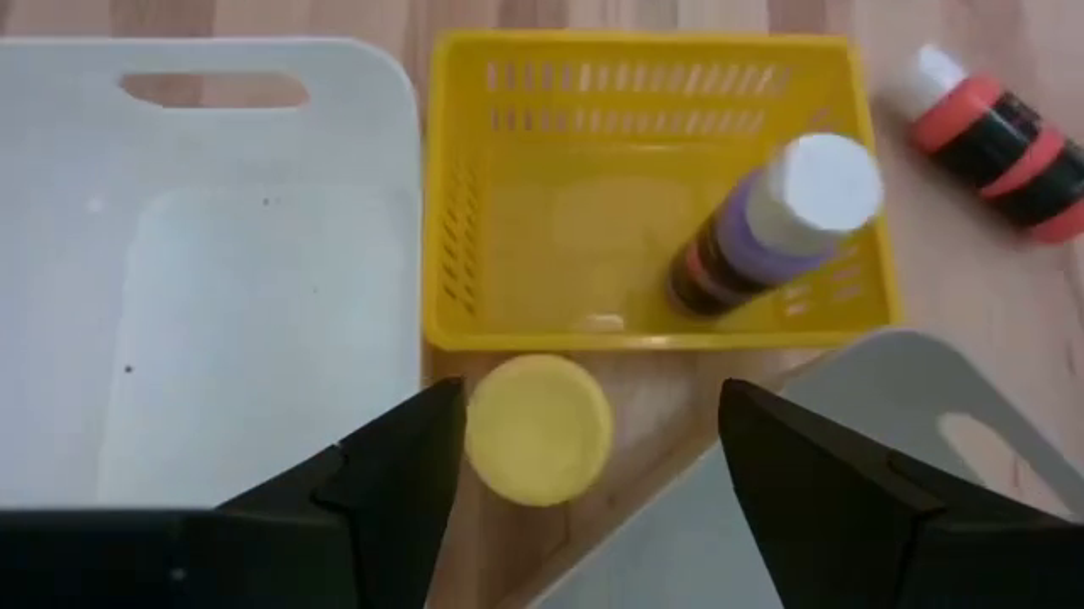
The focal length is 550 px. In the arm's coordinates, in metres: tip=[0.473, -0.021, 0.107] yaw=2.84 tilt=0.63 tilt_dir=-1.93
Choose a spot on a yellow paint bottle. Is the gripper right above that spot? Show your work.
Yellow paint bottle: pixel (541, 428)
Spot straight below the gripper: (586, 408)
Gap right in the picture: about -0.010 m
Gap up in the picture: about -0.005 m
Picture right, in the arm's axes = (cos(yaw), sin(yaw)) = (cos(2.84), sin(2.84)) = (-0.955, 0.297)
Picture up, in the arm's axes = (-sin(yaw), cos(yaw)) = (-0.297, -0.955)
Move = gap right * picture right + gap up * picture up = -0.010 * (-0.955, 0.297) + (-0.005) * (-0.297, -0.955) = (0.011, 0.002) m
New position = tip + move = (0.473, -0.021) + (0.011, 0.002) = (0.484, -0.019) m
Distance to move = sqrt(0.011^2 + 0.002^2) = 0.011 m
Lined up (within 0.02 m)? 0.011 < 0.02, so yes
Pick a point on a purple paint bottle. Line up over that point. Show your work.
Purple paint bottle: pixel (778, 220)
Spot straight below the gripper: (586, 408)
Gap right in the picture: about 0.052 m
Gap up in the picture: about 0.049 m
Picture right, in the arm's axes = (cos(yaw), sin(yaw)) = (cos(2.84), sin(2.84)) = (-0.955, 0.297)
Picture up, in the arm's axes = (-sin(yaw), cos(yaw)) = (-0.297, -0.955)
Move = gap right * picture right + gap up * picture up = 0.052 * (-0.955, 0.297) + 0.049 * (-0.297, -0.955) = (-0.064, -0.031) m
New position = tip + move = (0.473, -0.021) + (-0.064, -0.031) = (0.409, -0.052) m
Distance to move = sqrt((-0.064)^2 + (-0.031)^2) = 0.071 m
Lined up before the move (within 0.02 m)? 0.071 >= 0.02, so no
